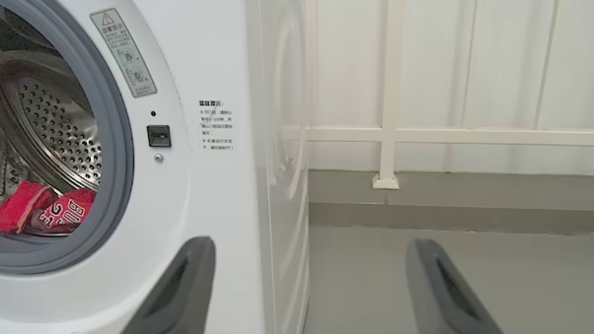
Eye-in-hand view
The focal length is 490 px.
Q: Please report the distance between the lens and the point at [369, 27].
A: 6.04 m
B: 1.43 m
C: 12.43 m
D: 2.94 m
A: B
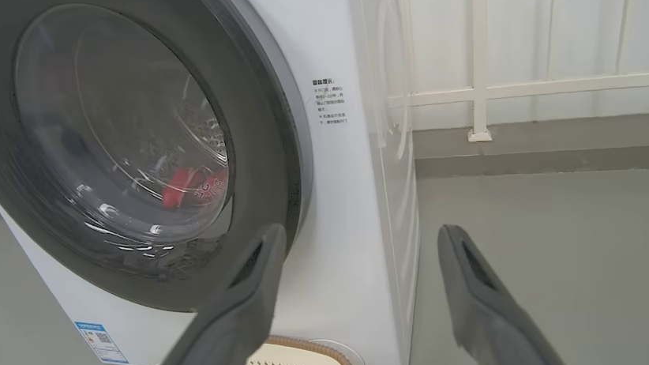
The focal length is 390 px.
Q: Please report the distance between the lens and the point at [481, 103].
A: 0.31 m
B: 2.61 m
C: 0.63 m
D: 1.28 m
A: D
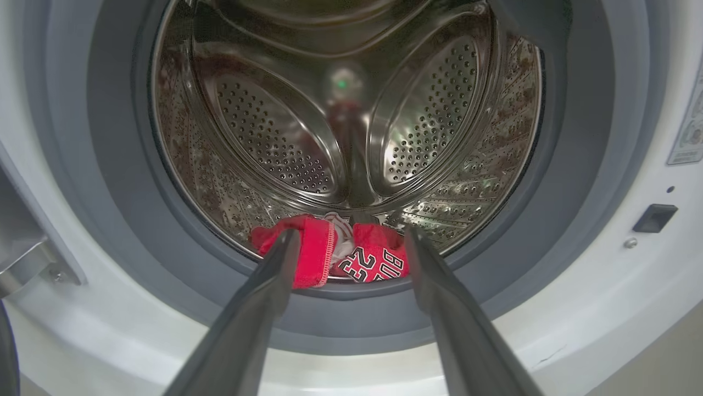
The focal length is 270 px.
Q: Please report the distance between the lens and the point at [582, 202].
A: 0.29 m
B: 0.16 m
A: B
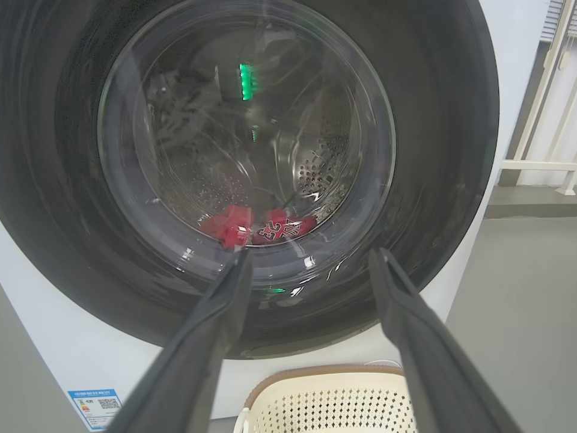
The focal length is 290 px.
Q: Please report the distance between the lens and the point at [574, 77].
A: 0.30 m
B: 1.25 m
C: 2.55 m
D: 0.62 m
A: B
